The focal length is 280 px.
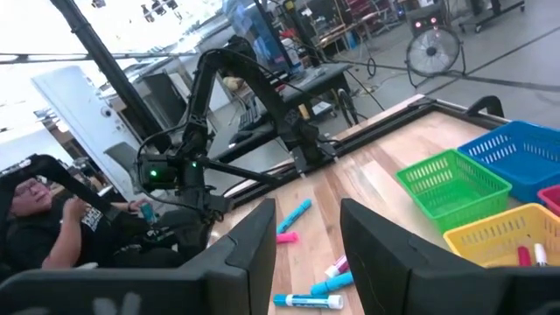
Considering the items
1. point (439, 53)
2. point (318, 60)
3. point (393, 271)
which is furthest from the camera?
point (439, 53)

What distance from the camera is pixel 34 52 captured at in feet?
10.158

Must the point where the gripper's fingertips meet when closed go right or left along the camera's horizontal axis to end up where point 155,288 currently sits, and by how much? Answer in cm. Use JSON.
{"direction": "left", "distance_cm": 2.7}

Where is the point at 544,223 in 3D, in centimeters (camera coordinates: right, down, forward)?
(30.8, 7.6, 32.8)

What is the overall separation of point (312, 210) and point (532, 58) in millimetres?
3211

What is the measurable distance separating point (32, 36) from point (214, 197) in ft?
12.841

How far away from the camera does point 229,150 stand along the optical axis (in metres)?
1.249

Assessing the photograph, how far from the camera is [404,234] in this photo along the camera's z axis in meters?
0.074

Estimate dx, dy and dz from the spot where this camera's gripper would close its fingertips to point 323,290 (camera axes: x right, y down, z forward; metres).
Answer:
(0.055, 0.184, 0.327)

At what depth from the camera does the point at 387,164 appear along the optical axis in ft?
2.209

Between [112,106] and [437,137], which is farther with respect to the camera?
[112,106]

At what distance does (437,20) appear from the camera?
3.715 meters

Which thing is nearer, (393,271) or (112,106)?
(393,271)

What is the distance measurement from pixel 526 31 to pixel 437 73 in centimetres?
103.7

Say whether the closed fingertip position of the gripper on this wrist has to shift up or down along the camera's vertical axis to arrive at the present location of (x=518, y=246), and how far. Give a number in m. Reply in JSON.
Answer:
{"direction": "down", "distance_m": 0.091}

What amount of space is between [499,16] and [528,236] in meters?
5.051

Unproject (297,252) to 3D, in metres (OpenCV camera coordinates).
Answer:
(0.034, 0.186, 0.562)

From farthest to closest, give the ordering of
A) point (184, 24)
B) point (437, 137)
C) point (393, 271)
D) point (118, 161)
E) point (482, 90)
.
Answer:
point (184, 24)
point (118, 161)
point (482, 90)
point (437, 137)
point (393, 271)

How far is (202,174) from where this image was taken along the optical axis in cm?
60.7

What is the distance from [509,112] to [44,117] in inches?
194.60

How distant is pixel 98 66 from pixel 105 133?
3454 mm

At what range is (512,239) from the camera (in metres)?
0.349

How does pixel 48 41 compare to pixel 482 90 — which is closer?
pixel 482 90

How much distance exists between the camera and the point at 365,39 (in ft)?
15.690

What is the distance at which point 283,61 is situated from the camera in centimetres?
115.6

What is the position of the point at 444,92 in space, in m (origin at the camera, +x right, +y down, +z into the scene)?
(1.692, -0.689, 2.920)

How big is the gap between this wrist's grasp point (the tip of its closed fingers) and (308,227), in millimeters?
525
